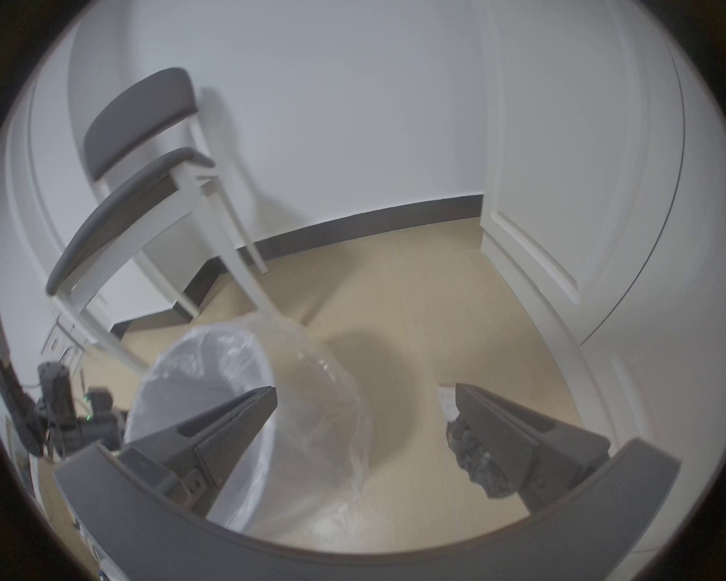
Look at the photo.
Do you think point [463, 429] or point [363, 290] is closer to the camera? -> point [463, 429]
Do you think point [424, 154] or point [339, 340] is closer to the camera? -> point [339, 340]
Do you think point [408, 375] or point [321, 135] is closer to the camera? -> point [408, 375]
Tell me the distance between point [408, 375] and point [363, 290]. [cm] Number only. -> 25.7
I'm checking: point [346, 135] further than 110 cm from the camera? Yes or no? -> no
